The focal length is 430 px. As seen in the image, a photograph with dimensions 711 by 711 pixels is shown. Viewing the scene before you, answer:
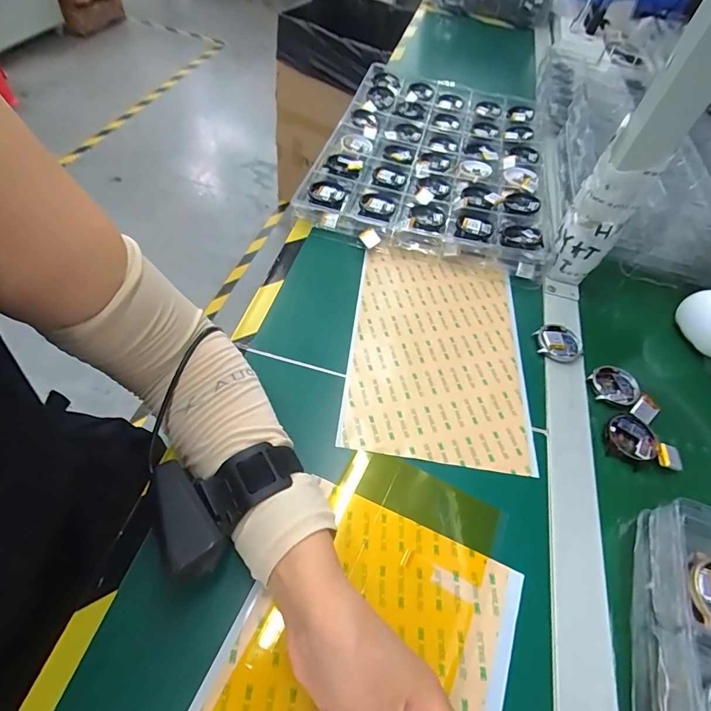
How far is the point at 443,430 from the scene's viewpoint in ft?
1.21

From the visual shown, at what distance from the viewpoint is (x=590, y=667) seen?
11.00 inches

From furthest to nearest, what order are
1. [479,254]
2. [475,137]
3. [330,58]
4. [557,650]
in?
[330,58] > [475,137] > [479,254] > [557,650]

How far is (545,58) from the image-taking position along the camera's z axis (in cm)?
83.8

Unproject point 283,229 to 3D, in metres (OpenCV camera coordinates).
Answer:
(-0.287, -0.505, 1.703)

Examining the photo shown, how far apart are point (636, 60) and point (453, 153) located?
0.56m

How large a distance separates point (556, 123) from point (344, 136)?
1.161ft

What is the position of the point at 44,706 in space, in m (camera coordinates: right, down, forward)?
(-0.174, 0.197, 0.238)

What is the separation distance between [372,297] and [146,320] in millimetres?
246

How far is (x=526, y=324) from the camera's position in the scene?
0.51 m

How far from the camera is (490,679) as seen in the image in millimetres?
268

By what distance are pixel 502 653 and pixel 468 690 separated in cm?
3.2

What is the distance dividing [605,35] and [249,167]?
1.45 metres

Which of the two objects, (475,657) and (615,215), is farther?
(615,215)

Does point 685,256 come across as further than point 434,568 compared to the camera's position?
Yes

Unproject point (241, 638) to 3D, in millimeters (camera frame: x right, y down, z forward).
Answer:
(-71, 176, 265)

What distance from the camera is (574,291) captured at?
489 millimetres

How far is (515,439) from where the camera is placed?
36.9 centimetres

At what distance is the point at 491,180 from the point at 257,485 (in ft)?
1.65

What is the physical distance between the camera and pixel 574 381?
0.41 metres

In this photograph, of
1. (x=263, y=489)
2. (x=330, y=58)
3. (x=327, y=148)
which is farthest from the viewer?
(x=330, y=58)

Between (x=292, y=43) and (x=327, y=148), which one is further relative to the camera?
(x=292, y=43)

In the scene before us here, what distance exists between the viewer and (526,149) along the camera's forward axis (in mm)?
637
